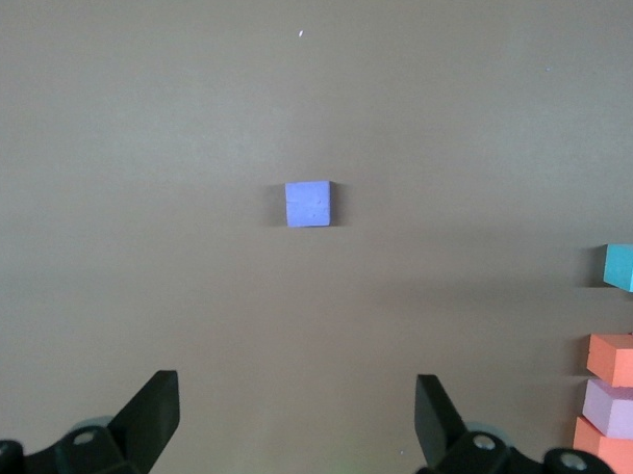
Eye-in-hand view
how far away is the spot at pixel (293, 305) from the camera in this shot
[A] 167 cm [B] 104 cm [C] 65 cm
C

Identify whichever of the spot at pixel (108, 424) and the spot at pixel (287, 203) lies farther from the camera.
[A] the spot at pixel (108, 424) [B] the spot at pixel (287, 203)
B

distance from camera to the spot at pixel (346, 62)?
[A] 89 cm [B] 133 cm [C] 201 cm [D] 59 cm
D

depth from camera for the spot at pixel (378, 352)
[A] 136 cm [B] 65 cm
B

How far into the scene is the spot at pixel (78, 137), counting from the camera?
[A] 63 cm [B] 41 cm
A

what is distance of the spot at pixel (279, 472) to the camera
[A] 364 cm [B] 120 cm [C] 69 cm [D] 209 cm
C

